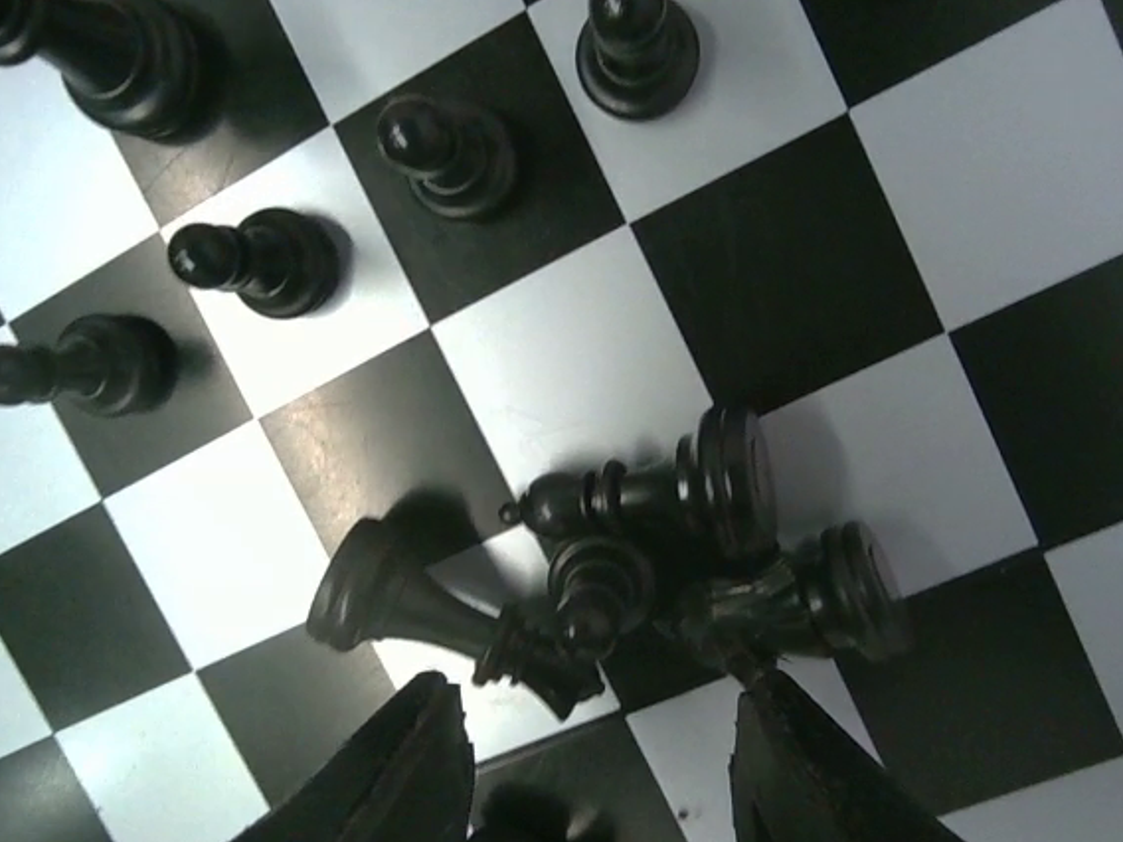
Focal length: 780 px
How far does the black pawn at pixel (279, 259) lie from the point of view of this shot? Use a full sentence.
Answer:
The estimated depth of the black pawn at pixel (279, 259) from the camera is 10.4 cm.
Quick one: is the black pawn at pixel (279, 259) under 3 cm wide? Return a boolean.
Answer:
True
